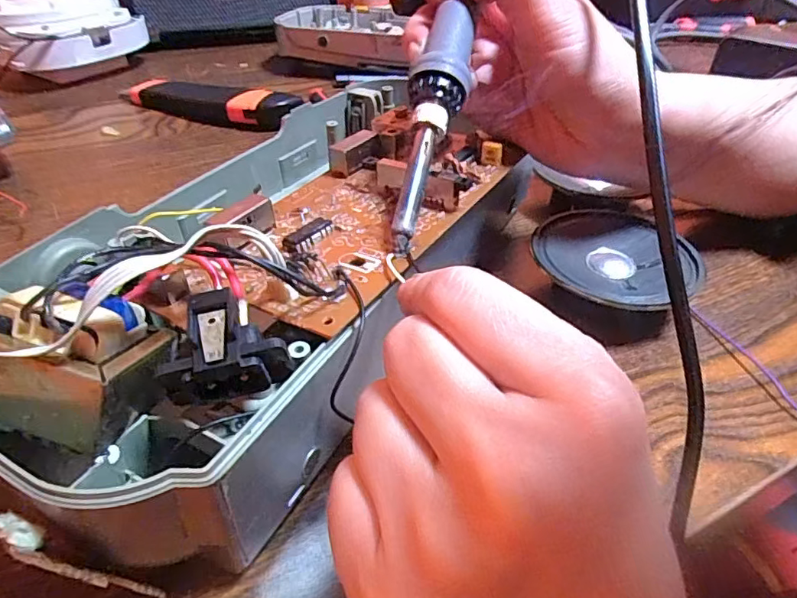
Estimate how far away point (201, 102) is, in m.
0.41
